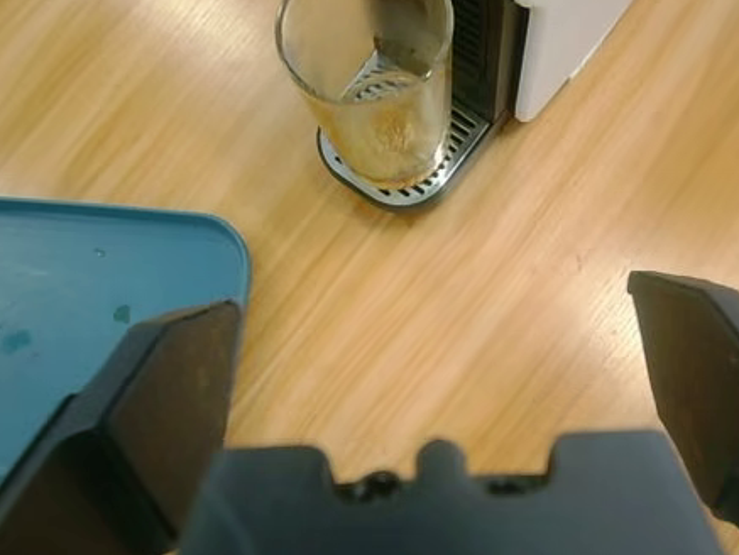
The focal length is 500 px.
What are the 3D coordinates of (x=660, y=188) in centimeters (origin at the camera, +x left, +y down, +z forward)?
(-17.1, -5.3, 28.5)

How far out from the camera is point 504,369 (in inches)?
10.80

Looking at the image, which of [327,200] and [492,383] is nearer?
[492,383]

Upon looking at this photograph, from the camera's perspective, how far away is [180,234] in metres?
0.330

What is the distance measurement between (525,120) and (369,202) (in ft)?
0.343

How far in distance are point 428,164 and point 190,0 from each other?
22.0 centimetres

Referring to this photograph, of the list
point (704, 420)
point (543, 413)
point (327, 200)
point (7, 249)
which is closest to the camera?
point (704, 420)

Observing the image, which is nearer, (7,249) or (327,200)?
(327,200)

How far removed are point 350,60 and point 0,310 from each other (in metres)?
0.261

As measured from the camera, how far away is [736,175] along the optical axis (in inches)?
10.96

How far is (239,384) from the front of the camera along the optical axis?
0.990 feet

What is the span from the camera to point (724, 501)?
0.075m

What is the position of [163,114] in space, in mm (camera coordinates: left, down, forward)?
(131, -103, 358)

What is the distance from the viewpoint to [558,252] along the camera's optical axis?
0.939 feet

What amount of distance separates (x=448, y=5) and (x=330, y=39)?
74 mm

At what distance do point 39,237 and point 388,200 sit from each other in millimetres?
224

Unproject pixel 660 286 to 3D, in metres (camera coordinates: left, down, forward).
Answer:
(-0.062, 0.002, 0.102)

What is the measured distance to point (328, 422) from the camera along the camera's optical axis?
0.937 ft

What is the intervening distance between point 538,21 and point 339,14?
93 millimetres

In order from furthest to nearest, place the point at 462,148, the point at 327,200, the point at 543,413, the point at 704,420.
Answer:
the point at 327,200
the point at 462,148
the point at 543,413
the point at 704,420

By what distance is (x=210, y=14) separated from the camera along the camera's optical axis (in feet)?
1.220

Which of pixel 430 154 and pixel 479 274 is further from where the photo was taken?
pixel 479 274

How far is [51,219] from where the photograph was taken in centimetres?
34.9
